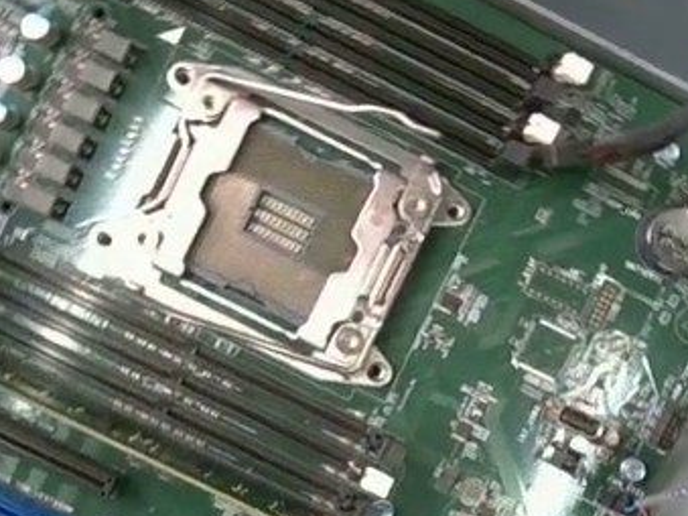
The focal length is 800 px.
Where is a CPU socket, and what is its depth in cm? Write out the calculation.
Position in the image: (281, 220)
Endpoints: (157, 151), (409, 272)
Span in the image = √((409 - 157)² + (272 - 151)²) = 280 px
Physical span ≈ 8.6 cm
Depth = focal length · physical span / span in the image = 800 · 8.6 / 280 = 24.6 cm
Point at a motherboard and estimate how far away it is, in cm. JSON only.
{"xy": [167, 303], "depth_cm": 25.0}
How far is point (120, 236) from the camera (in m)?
0.250
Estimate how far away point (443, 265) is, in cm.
25.3
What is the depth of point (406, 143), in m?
0.251
